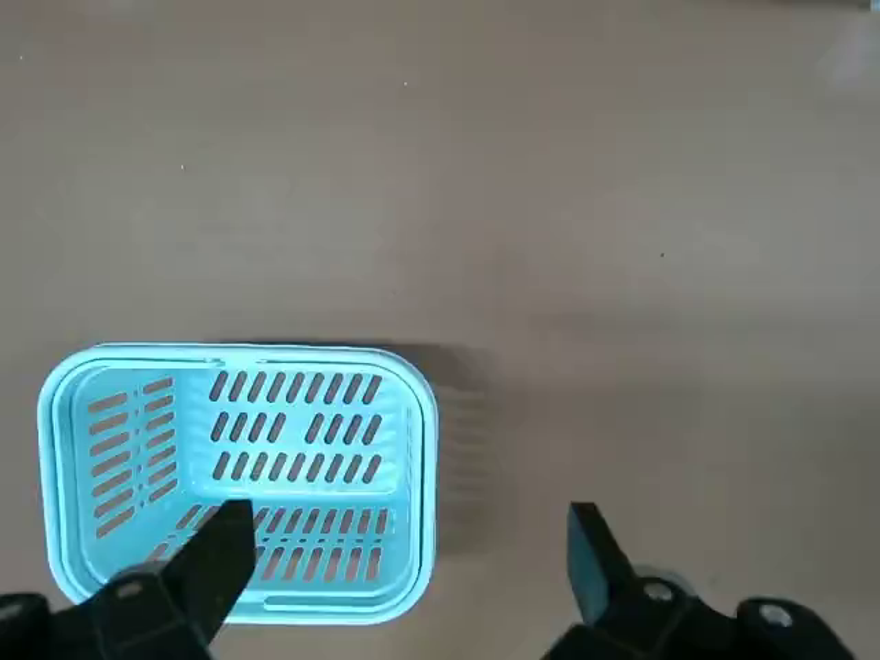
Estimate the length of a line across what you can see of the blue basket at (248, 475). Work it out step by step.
Real span ≈ 32.5 cm
Edge pixels: (42, 481), (438, 487)
Span in the image = √((438 - 42)² + (487 - 481)²) = 396 px
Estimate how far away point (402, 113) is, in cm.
56.9
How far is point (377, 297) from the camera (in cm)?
59.3
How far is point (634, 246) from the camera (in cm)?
58.8
